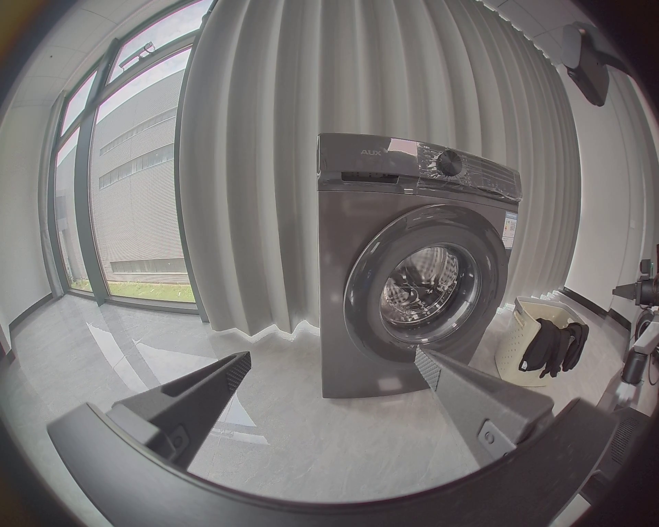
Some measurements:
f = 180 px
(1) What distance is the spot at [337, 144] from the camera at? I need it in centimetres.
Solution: 32.1 cm
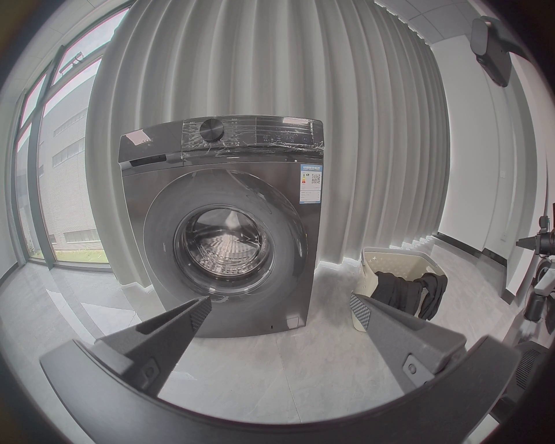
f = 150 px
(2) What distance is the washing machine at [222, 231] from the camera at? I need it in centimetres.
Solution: 45.6 cm
